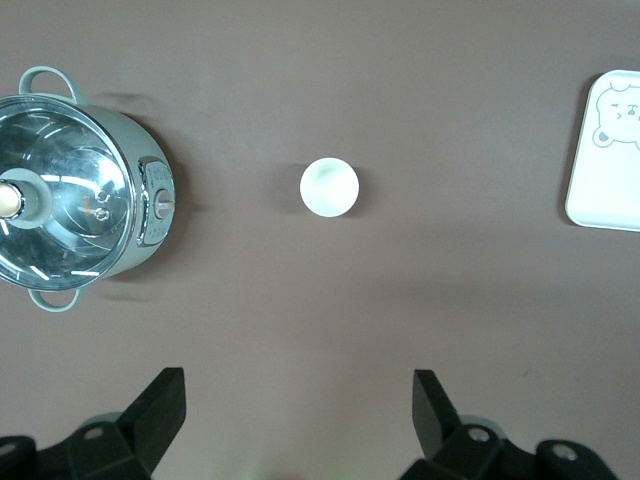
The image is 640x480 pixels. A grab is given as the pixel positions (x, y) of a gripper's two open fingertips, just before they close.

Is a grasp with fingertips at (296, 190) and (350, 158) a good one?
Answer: Yes

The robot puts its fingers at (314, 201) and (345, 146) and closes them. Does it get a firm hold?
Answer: No

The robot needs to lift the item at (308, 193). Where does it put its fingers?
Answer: [[305, 165], [354, 207]]

